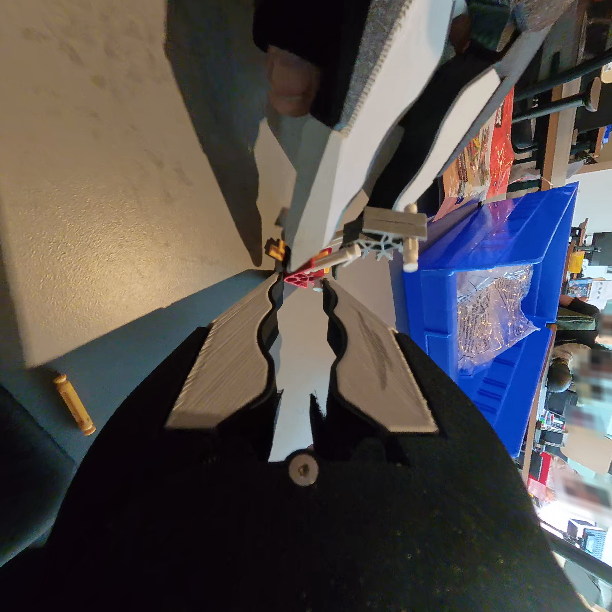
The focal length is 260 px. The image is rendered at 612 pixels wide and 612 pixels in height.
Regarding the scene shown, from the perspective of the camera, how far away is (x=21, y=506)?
0.079 m

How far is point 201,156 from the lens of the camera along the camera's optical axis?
0.380 ft

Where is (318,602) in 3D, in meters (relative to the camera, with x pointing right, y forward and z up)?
(0.002, 0.037, -0.043)

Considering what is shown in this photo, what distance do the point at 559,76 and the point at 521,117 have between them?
0.205 meters

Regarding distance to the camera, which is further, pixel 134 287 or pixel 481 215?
pixel 481 215

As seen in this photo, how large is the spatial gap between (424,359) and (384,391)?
0.068ft

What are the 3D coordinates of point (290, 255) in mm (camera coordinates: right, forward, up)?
(-7, 121, 24)

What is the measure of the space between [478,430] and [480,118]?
0.130 meters

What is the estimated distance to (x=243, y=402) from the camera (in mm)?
68

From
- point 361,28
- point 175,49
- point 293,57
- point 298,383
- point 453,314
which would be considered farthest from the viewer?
point 453,314

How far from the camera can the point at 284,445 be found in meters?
0.177

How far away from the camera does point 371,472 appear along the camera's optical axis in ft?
0.167

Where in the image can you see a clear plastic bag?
(486,317)

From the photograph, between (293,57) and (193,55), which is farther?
(193,55)

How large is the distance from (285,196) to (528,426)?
234.9 cm

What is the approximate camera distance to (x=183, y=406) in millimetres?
67

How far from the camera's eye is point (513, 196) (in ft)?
6.423

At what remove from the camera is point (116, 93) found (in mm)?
93
